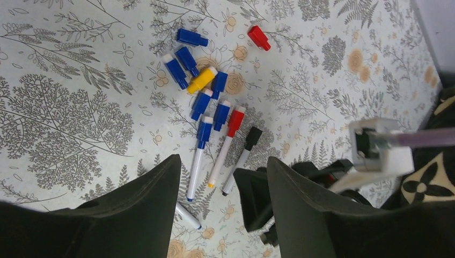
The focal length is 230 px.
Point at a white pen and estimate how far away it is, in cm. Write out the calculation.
Pixel: (255, 133)
Edge pixels: (224, 195), (257, 128)
Apparent span = sqrt((257 - 224)^2 + (195 - 128)^2) = 75 px
Actual span ≈ 10.3 cm
Depth = focal length * actual span / apparent span = 230 * 10.3 / 75 = 31.6 cm
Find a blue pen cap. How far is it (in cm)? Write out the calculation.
Pixel: (184, 55)
Edge pixels: (180, 49), (197, 75)
Apparent span = sqrt((197 - 180)^2 + (75 - 49)^2) = 31 px
Actual span ≈ 3.3 cm
Depth = focal length * actual span / apparent span = 230 * 3.3 / 31 = 24.5 cm
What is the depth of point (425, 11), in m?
0.470
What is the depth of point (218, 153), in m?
0.309
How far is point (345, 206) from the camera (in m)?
0.071
